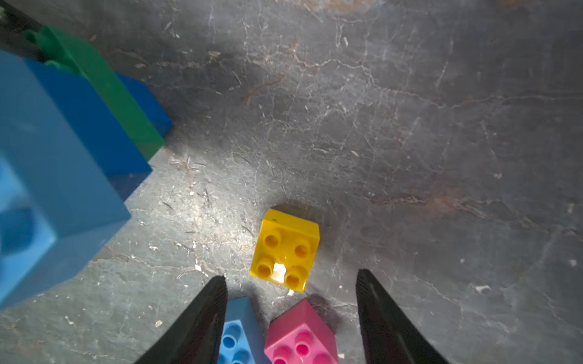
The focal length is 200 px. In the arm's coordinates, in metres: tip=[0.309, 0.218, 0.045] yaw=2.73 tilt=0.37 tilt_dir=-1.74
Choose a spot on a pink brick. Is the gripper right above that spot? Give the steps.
Pink brick: pixel (300, 334)
Where the gripper would land: (290, 275)
Error right in the picture ≈ 0.006 m
Error up in the picture ≈ -0.036 m
Picture right, in the arm's axes = (cos(yaw), sin(yaw)) = (cos(2.73), sin(2.73)) = (-0.916, 0.400)
Picture up, in the arm's axes = (-sin(yaw), cos(yaw)) = (-0.400, -0.916)
Move = error right × picture right + error up × picture up = 0.006 × (-0.916, 0.400) + (-0.036) × (-0.400, -0.916) = (0.009, 0.035) m
Target = tip + move = (0.309, 0.218) + (0.009, 0.035) = (0.318, 0.253) m
Distance to move = √(0.009² + 0.035²) = 0.036 m
Lined up (within 0.02 m)? 0.036 ≥ 0.02, so no
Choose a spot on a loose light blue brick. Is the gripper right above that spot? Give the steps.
Loose light blue brick: pixel (240, 331)
Where the gripper would land: (290, 275)
Error right in the picture ≈ -0.030 m
Error up in the picture ≈ -0.038 m
Picture right, in the arm's axes = (cos(yaw), sin(yaw)) = (cos(2.73), sin(2.73)) = (-0.916, 0.400)
Picture up, in the arm's axes = (-sin(yaw), cos(yaw)) = (-0.400, -0.916)
Move = error right × picture right + error up × picture up = -0.030 × (-0.916, 0.400) + (-0.038) × (-0.400, -0.916) = (0.043, 0.023) m
Target = tip + move = (0.309, 0.218) + (0.043, 0.023) = (0.352, 0.241) m
Distance to move = √(0.043² + 0.023²) = 0.049 m
Lined up (within 0.02 m)? 0.049 ≥ 0.02, so no
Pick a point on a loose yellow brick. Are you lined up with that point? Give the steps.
Loose yellow brick: pixel (285, 249)
Where the gripper would land: (290, 275)
Error right in the picture ≈ -0.002 m
Error up in the picture ≈ 0.013 m
Picture right, in the arm's axes = (cos(yaw), sin(yaw)) = (cos(2.73), sin(2.73)) = (-0.916, 0.400)
Picture up, in the arm's axes = (-sin(yaw), cos(yaw)) = (-0.400, -0.916)
Move = error right × picture right + error up × picture up = -0.002 × (-0.916, 0.400) + 0.013 × (-0.400, -0.916) = (-0.003, -0.013) m
Target = tip + move = (0.309, 0.218) + (-0.003, -0.013) = (0.306, 0.205) m
Distance to move = √((-0.003)² + (-0.013)²) = 0.013 m
Lined up (within 0.02 m)? 0.013 < 0.02, so yes
